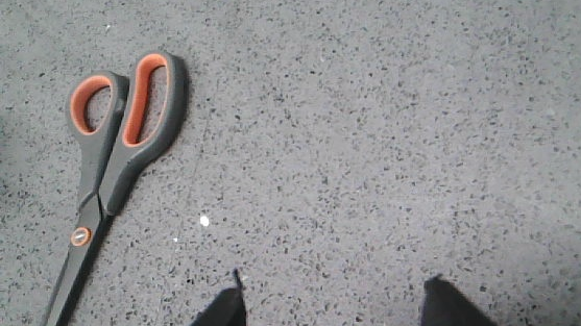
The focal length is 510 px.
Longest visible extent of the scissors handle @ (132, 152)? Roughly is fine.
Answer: 86 mm
